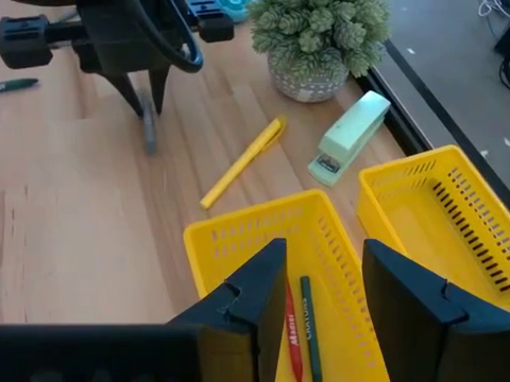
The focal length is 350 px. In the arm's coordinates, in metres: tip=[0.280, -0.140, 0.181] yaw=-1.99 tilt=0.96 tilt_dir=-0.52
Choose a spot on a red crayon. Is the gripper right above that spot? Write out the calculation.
Red crayon: at (292, 333)
Going straight down, the gripper lands at: (275, 352)
Error right in the image ~ 0.013 m
Error up in the image ~ 0.013 m
Image right, in the arm's axes = (cos(yaw), sin(yaw)) = (cos(-1.99), sin(-1.99)) = (-0.407, -0.913)
Image up, in the arm's axes = (-sin(yaw), cos(yaw)) = (0.913, -0.407)
Move = error right * image right + error up * image up = 0.013 * (-0.407, -0.913) + 0.013 * (0.913, -0.407) = (0.007, -0.017) m
Target = tip + move = (0.280, -0.140) + (0.007, -0.017) = (0.287, -0.157) m
Distance to move = sqrt(0.007**2 + (-0.017)**2) = 0.018 m
Lined up (within 0.02 m)? 0.018 < 0.02, so yes
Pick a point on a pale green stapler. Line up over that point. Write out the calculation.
Pale green stapler: at (349, 134)
Going straight down, the gripper lands at: (275, 352)
Error right in the image ~ 0.057 m
Error up in the image ~ 0.180 m
Image right, in the arm's axes = (cos(yaw), sin(yaw)) = (cos(-1.99), sin(-1.99)) = (-0.407, -0.913)
Image up, in the arm's axes = (-sin(yaw), cos(yaw)) = (0.913, -0.407)
Move = error right * image right + error up * image up = 0.057 * (-0.407, -0.913) + 0.180 * (0.913, -0.407) = (0.141, -0.125) m
Target = tip + move = (0.280, -0.140) + (0.141, -0.125) = (0.421, -0.265) m
Distance to move = sqrt(0.141**2 + (-0.125)**2) = 0.188 m
Lined up before moving (within 0.02 m)? 0.188 >= 0.02, so no
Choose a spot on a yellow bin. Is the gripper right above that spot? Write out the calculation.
Yellow bin: at (431, 210)
Going straight down, the gripper lands at: (275, 352)
Error right in the image ~ 0.154 m
Error up in the image ~ 0.136 m
Image right, in the arm's axes = (cos(yaw), sin(yaw)) = (cos(-1.99), sin(-1.99)) = (-0.407, -0.913)
Image up, in the arm's axes = (-sin(yaw), cos(yaw)) = (0.913, -0.407)
Move = error right * image right + error up * image up = 0.154 * (-0.407, -0.913) + 0.136 * (0.913, -0.407) = (0.061, -0.196) m
Target = tip + move = (0.280, -0.140) + (0.061, -0.196) = (0.341, -0.336) m
Distance to move = sqrt(0.061**2 + (-0.196)**2) = 0.205 m
Lined up (within 0.02 m)? 0.205 >= 0.02, so no
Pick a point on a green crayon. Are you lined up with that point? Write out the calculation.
Green crayon: at (12, 85)
Going straight down, the gripper lands at: (275, 352)
Error right in the image ~ -0.277 m
Error up in the image ~ 0.238 m
Image right, in the arm's axes = (cos(yaw), sin(yaw)) = (cos(-1.99), sin(-1.99)) = (-0.407, -0.913)
Image up, in the arm's axes = (-sin(yaw), cos(yaw)) = (0.913, -0.407)
Move = error right * image right + error up * image up = -0.277 * (-0.407, -0.913) + 0.238 * (0.913, -0.407) = (0.330, 0.156) m
Target = tip + move = (0.280, -0.140) + (0.330, 0.156) = (0.610, 0.016) m
Distance to move = sqrt(0.330**2 + 0.156**2) = 0.365 m
Lined up (within 0.02 m)? 0.365 >= 0.02, so no
